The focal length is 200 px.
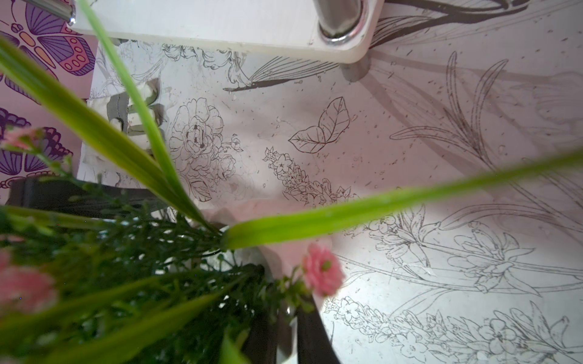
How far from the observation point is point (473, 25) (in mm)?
151

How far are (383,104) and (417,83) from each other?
0.028 m

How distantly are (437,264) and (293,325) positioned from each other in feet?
0.459

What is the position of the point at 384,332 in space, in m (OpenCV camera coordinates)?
(0.085, 0.123, 0.175)

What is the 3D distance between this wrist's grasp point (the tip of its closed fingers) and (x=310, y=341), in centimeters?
3.3

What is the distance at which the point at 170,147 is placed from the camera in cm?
31.5

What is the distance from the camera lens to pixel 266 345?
62mm

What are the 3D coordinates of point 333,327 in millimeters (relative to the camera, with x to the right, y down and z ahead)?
(45, 133, 195)

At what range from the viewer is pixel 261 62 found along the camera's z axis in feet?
0.783

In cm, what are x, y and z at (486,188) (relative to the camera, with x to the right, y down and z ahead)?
(14.3, 0.6, 14.6)

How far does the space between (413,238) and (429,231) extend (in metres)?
0.013

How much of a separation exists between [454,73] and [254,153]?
0.631 ft

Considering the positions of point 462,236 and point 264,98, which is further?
point 264,98

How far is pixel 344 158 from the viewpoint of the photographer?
0.193 meters

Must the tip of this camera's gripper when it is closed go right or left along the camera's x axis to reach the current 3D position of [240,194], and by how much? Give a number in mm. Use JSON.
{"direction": "left", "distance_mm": 57}

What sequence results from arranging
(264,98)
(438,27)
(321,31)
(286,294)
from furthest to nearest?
(264,98), (438,27), (321,31), (286,294)

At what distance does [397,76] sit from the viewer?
0.570 feet

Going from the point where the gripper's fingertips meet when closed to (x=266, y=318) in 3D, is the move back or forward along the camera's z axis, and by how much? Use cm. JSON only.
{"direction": "back", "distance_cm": 2.3}

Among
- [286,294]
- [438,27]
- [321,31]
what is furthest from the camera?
[438,27]

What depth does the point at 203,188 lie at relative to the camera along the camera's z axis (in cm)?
27.9

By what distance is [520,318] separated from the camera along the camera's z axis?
5.41 inches

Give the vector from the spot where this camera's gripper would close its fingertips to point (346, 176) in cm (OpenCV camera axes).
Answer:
(5.6, -5.2, 9.7)

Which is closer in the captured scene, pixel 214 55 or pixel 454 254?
pixel 454 254

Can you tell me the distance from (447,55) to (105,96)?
550mm

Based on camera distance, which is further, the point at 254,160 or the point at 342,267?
the point at 254,160

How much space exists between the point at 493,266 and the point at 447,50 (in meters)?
0.152

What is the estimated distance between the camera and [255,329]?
6.8cm
